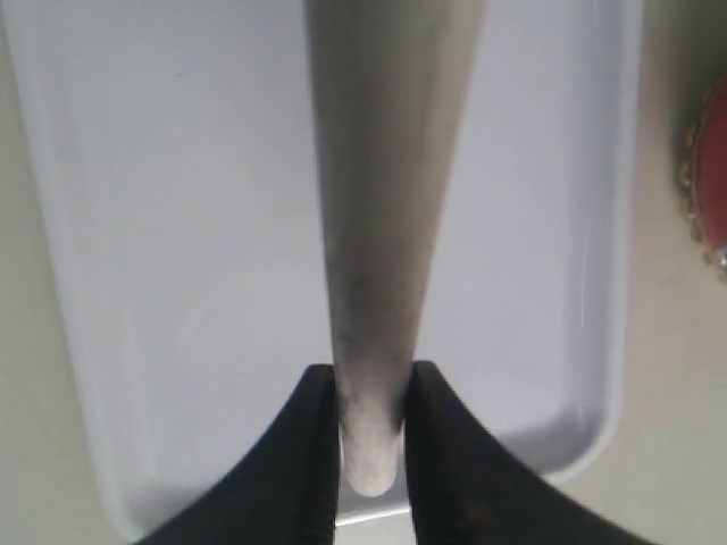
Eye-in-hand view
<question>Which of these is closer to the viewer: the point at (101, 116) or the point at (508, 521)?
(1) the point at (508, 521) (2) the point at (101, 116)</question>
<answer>1</answer>
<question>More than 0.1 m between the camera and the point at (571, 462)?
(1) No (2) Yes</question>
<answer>2</answer>
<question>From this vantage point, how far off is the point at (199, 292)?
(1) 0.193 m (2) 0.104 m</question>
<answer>1</answer>
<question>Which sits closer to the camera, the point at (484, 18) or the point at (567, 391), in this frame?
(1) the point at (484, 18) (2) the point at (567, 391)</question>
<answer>1</answer>
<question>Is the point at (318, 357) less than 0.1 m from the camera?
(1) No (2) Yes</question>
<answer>1</answer>
